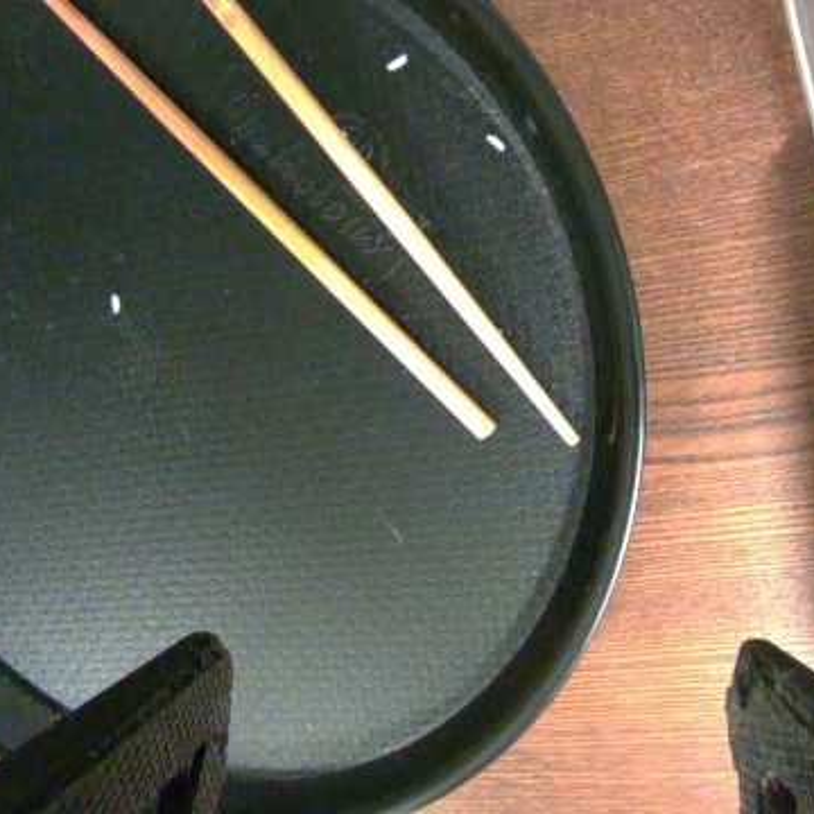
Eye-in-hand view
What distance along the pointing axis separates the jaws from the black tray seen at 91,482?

18.4 centimeters

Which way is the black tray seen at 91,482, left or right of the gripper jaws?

Left

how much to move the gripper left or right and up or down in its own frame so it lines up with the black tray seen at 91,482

Left 15.7 centimeters, down 8.0 centimeters

